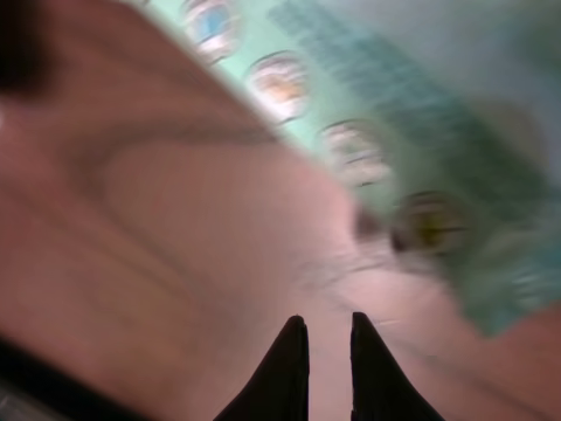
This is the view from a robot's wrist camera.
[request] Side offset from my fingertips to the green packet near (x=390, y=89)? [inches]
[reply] The side-to-side move that centers the gripper on the green packet near (x=390, y=89) is 0.6 in right.
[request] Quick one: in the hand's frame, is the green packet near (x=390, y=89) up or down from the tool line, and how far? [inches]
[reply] The gripper's vertical error to the green packet near (x=390, y=89), expressed in its own frame, is 2.3 in up.
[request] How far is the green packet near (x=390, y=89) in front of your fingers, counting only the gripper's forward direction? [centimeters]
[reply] The remaining forward travel before the fingers are even with the green packet near (x=390, y=89) is 2.0 cm.
